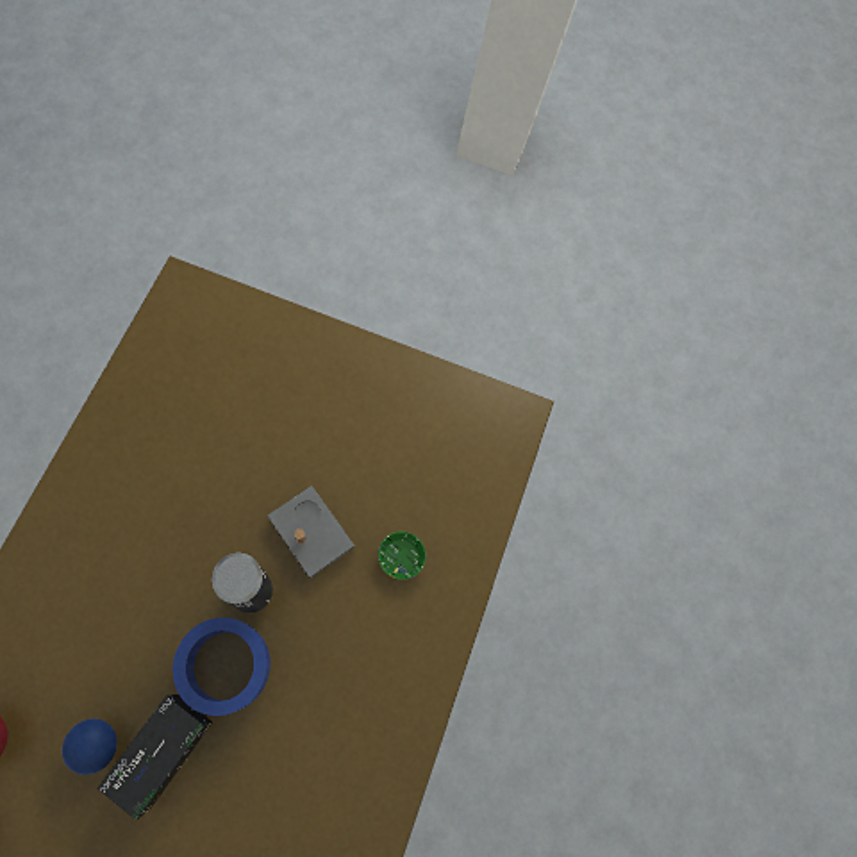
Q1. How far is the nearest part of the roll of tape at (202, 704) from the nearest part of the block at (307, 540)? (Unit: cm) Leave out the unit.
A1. 8.8

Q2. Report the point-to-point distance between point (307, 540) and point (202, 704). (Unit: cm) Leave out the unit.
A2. 21.9

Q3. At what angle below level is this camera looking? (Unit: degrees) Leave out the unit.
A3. 70

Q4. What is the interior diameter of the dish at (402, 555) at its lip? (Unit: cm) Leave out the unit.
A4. 5.7

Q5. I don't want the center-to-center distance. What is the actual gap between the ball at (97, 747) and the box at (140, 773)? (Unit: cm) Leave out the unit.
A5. 1.1

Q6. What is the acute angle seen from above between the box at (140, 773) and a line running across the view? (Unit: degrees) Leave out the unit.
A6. 57

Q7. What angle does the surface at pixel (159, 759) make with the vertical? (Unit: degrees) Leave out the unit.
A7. 90

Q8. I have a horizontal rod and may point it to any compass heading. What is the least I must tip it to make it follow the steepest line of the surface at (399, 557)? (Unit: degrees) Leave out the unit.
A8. 0

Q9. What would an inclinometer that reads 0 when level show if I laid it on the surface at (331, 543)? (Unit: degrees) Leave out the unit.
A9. 0

